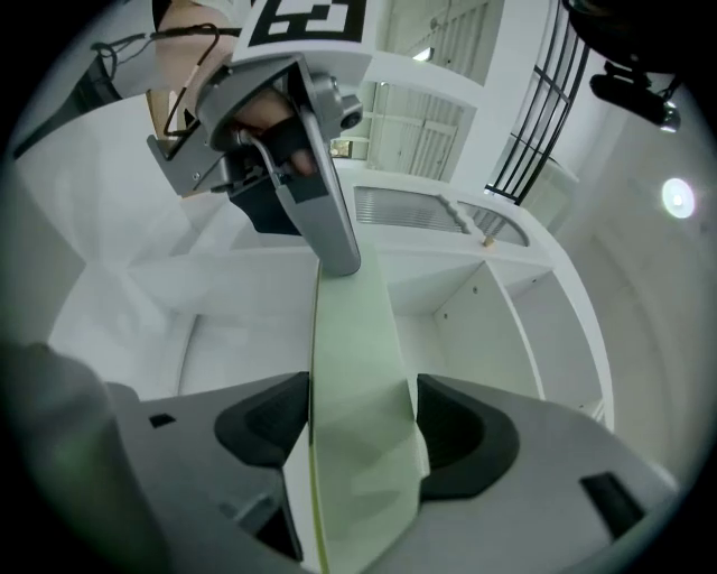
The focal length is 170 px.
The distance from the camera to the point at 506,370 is 22cm.
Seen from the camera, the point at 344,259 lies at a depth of 12cm.
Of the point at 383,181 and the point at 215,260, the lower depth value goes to the point at 215,260.
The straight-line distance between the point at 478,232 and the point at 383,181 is 28cm.
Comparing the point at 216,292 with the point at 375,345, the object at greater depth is the point at 216,292.
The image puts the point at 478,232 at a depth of 32cm.
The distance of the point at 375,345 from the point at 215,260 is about 31cm.
